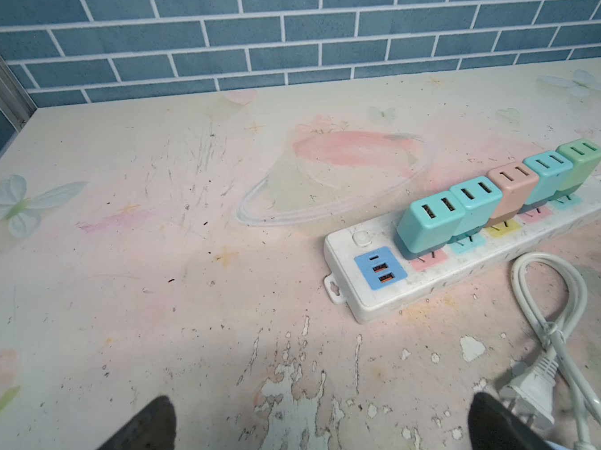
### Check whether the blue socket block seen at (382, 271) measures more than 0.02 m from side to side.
Yes

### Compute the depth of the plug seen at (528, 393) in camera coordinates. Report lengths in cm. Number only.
21.1

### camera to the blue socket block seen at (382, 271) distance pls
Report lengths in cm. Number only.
25.4

